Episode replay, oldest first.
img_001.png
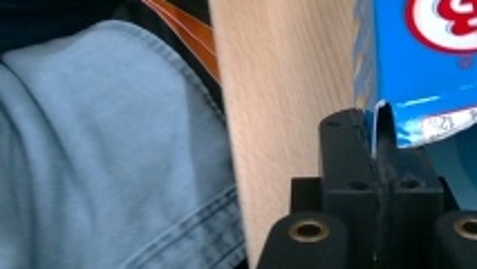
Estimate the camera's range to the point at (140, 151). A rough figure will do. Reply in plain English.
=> From the lens, the point at (140, 151) is about 23 centimetres away.
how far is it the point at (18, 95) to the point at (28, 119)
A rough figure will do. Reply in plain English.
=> The segment joining the point at (18, 95) and the point at (28, 119) has a length of 2 centimetres.
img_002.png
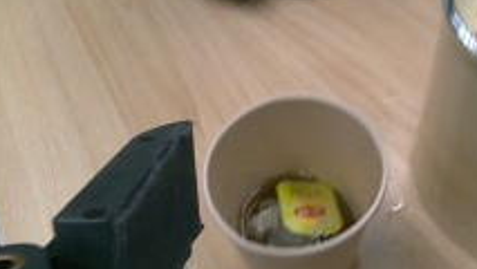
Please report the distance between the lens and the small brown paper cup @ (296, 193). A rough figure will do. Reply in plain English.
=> From the lens, the small brown paper cup @ (296, 193) is about 24 centimetres away.
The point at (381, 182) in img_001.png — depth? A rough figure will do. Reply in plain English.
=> The point at (381, 182) in img_001.png is at a depth of 8 centimetres.
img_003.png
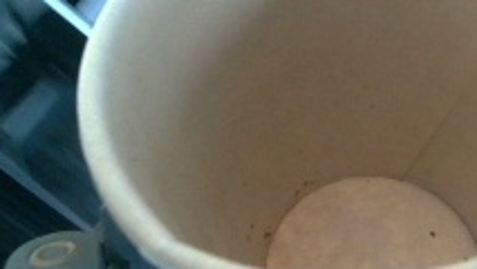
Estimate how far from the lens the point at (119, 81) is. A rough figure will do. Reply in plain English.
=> The distance from the camera to the point at (119, 81) is 7 centimetres.
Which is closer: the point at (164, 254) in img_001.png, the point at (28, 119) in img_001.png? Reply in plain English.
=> Checking the point at (164, 254) in img_001.png against the point at (28, 119) in img_001.png, the one with less depth is the point at (164, 254) in img_001.png.
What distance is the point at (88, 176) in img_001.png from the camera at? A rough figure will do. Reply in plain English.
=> The range from the camera to the point at (88, 176) in img_001.png is 23 centimetres.
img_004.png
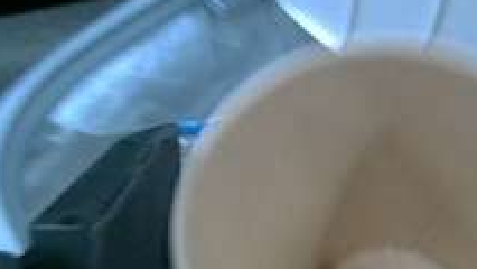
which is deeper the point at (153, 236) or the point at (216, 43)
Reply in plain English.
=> As for the point at (153, 236) and the point at (216, 43), the farther away is the point at (216, 43).
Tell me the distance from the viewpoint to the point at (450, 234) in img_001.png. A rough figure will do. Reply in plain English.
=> The distance between the lens and the point at (450, 234) in img_001.png is 7 centimetres.
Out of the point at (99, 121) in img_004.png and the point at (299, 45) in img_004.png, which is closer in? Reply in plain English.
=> Out of the point at (99, 121) in img_004.png and the point at (299, 45) in img_004.png, closest to the camera is the point at (99, 121) in img_004.png.
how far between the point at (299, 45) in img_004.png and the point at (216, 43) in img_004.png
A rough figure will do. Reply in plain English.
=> The point at (216, 43) in img_004.png lies at a distance from the point at (299, 45) in img_004.png of about 4 centimetres.
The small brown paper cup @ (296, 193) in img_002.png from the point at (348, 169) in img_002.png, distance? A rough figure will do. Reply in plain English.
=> The actual distance between the small brown paper cup @ (296, 193) in img_002.png and the point at (348, 169) in img_002.png is close to 3 centimetres.
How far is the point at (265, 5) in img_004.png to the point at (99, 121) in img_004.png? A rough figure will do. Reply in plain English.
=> The point at (265, 5) in img_004.png and the point at (99, 121) in img_004.png sit about 8 centimetres from each other.
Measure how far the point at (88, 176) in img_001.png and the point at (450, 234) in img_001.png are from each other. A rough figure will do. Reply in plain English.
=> Measured point to point, the point at (88, 176) in img_001.png and the point at (450, 234) in img_001.png are 19 centimetres apart.
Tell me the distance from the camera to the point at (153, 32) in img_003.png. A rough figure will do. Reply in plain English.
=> The scene depth at the point at (153, 32) in img_003.png is 8 centimetres.
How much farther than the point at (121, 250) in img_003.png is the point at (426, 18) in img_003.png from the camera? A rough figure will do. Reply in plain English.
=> Along the optical axis, the point at (426, 18) in img_003.png is offset behind the point at (121, 250) in img_003.png by 3 centimetres.
